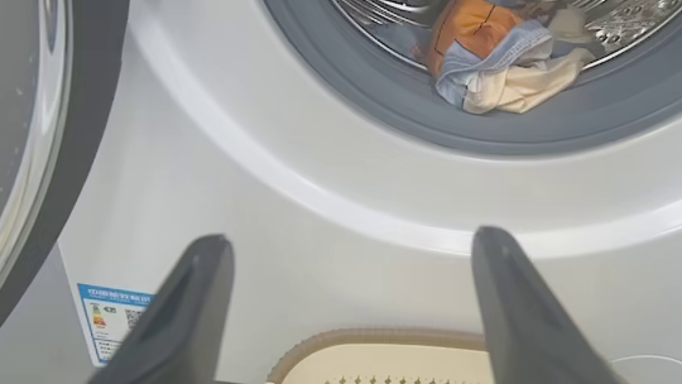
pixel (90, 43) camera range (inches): 10.8
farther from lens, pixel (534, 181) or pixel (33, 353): pixel (33, 353)
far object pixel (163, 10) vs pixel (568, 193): pixel (568, 193)
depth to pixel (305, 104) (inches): 14.8
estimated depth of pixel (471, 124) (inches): 15.0
